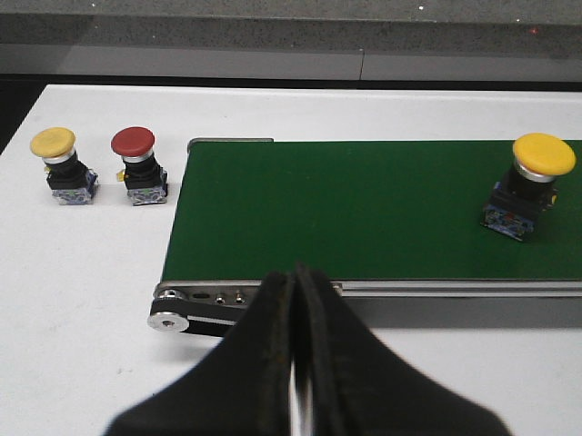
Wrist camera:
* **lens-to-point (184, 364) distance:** 0.347 m
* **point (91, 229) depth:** 0.432 m
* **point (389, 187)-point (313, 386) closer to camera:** Point (313, 386)
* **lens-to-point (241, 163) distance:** 0.396 m
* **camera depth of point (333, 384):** 0.062 m
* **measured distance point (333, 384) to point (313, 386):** 0.020 m
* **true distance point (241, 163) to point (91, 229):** 0.164 m
